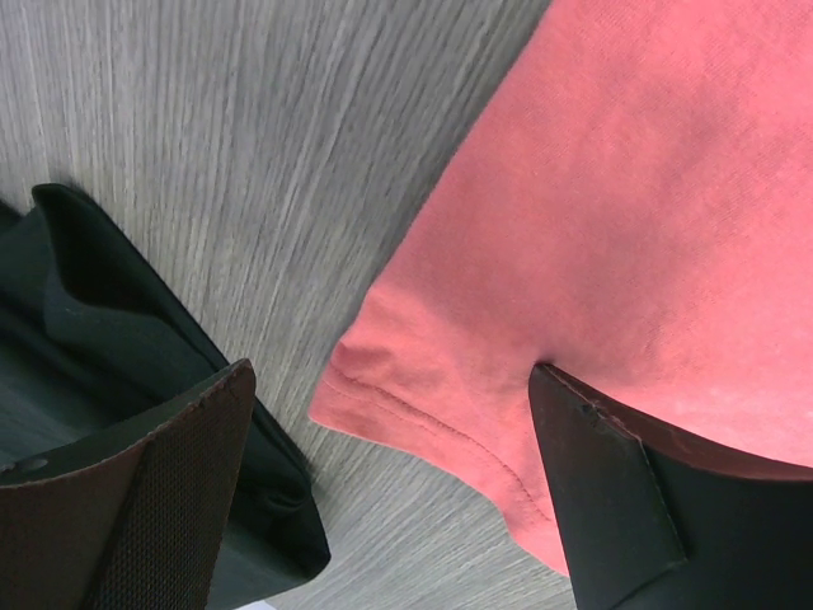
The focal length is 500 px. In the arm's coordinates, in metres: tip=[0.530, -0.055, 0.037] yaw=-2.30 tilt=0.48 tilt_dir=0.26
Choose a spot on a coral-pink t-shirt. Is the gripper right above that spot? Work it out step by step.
Coral-pink t-shirt: at (635, 191)
Spot straight below the gripper: (418, 335)
Gap right in the picture ≈ 0.051 m
Gap up in the picture ≈ 0.058 m
Picture right, in the arm's axes = (cos(yaw), sin(yaw)) = (cos(-2.30), sin(-2.30)) = (-0.666, -0.746)
Picture up, in the arm's axes = (-sin(yaw), cos(yaw)) = (0.746, -0.666)
Move = gap right · picture right + gap up · picture up = 0.051 · (-0.666, -0.746) + 0.058 · (0.746, -0.666) = (0.009, -0.077) m
New position = tip + move = (0.530, -0.055) + (0.009, -0.077) = (0.539, -0.132) m
Distance to move = √(0.009² + (-0.077)²) = 0.078 m
Lined up (within 0.02 m)? 0.078 ≥ 0.02, so no
